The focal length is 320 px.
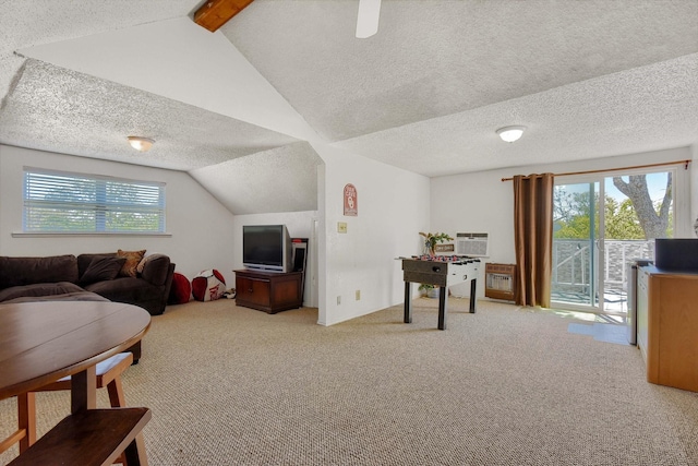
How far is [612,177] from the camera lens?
4.34 metres

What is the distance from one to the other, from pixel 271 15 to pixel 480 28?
1545mm

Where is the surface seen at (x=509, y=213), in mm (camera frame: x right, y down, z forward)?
(2547, -311, 5016)

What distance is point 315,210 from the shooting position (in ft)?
16.3

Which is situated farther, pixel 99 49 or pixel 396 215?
pixel 396 215

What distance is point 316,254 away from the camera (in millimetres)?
4781

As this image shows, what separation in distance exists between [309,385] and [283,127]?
96.2 inches

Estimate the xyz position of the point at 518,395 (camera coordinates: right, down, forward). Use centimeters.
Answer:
(115, 110, 215)

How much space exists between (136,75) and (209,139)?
1228 millimetres

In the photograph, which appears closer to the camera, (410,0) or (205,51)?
(410,0)

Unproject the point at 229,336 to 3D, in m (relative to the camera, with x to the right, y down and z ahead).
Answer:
(-1.27, 1.10, 3.38)

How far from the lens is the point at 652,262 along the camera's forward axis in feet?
10.4

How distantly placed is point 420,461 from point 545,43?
2.63 meters

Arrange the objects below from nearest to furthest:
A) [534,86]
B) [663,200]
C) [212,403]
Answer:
1. [212,403]
2. [534,86]
3. [663,200]

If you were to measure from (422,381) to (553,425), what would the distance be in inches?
32.5

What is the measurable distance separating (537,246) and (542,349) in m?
2.16

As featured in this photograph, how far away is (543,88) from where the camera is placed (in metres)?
2.47

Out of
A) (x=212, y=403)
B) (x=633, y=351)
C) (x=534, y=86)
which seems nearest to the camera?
(x=212, y=403)

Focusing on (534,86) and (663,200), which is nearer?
(534,86)

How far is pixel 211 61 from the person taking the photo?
2.68m

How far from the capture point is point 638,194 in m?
4.23

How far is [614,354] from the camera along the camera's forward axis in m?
2.90

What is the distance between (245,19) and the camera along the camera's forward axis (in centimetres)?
251
